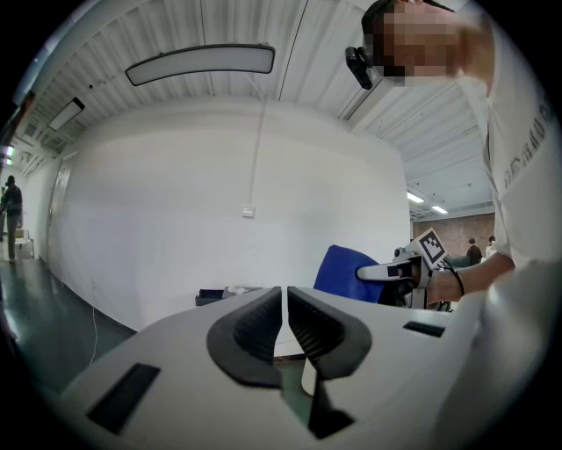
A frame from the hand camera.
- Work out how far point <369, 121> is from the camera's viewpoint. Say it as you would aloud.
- one thousand twenty-six millimetres
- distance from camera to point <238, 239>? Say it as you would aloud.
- nine hundred twenty millimetres
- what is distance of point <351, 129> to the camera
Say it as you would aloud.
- one thousand two hundred twelve millimetres
